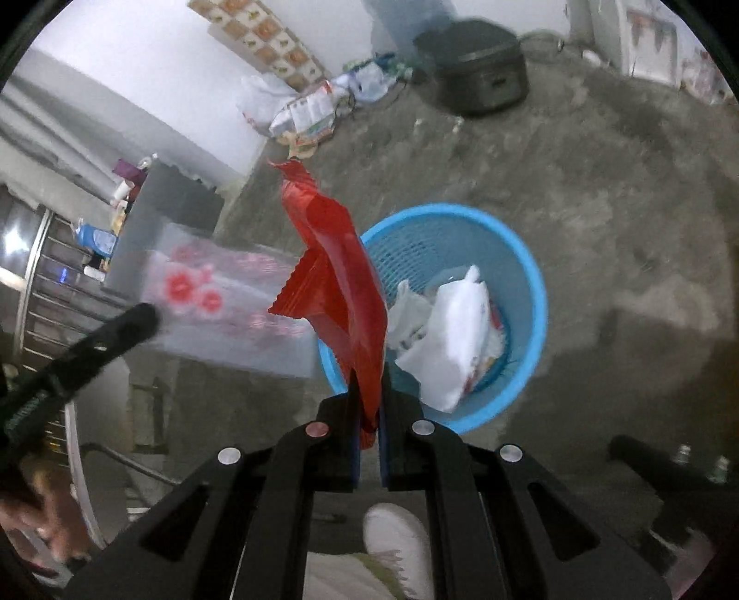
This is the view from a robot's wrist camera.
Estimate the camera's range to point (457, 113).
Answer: 58.4 centimeters
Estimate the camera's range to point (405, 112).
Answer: 68.3 centimeters
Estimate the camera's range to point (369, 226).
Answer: 62.3 centimeters
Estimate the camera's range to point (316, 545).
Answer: 46.7 centimeters
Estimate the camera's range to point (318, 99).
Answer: 77.9 centimeters
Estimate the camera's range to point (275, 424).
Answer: 61.0 centimeters
